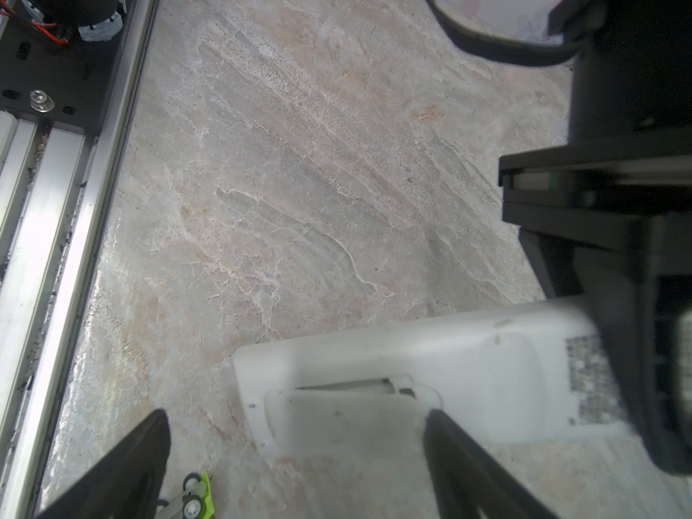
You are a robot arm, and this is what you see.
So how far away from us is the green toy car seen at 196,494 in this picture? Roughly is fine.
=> approximately 16 centimeters
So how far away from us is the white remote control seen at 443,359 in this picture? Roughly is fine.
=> approximately 11 centimeters
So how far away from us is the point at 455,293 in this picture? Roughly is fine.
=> approximately 33 centimeters
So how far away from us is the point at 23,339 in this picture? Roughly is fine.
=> approximately 15 centimeters
